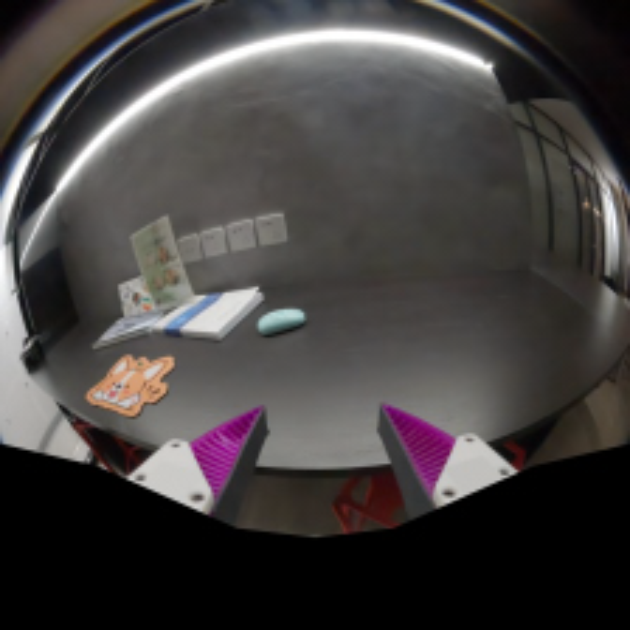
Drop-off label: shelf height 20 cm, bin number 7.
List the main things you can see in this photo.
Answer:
A dark table, a stack of books or papers, an illustrated card, an orange animal-shaped mat, a pale blue rounded object, wall sockets or switches and two gripper fingers.
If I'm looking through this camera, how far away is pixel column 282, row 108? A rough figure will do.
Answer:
~538 millimetres
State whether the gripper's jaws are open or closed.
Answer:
They are open.
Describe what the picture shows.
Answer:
A gripper with two purple-ridged fingers faces a dark table against a grey wall, with papers, cards and a few small items on its left side.
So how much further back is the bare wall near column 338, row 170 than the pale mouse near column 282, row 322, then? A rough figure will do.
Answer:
~107 millimetres
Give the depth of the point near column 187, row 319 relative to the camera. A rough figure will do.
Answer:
~626 millimetres
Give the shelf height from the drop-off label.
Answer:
20 cm
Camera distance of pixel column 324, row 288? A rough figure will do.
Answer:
~725 millimetres
